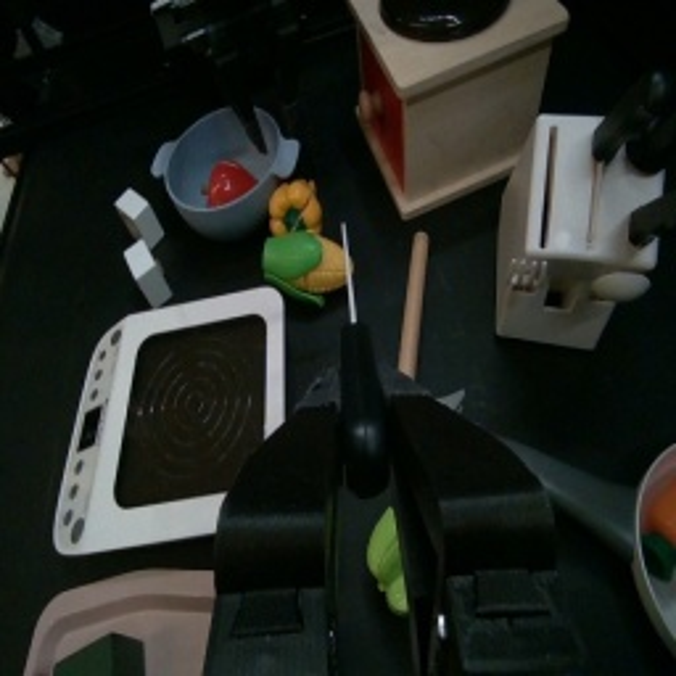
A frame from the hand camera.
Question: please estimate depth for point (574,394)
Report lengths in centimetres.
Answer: 32.4 cm

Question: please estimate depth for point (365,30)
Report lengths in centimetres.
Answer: 38.1 cm

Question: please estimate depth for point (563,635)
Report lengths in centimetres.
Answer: 6.6 cm

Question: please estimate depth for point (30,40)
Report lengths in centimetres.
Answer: 70.8 cm

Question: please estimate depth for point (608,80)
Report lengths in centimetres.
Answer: 49.3 cm

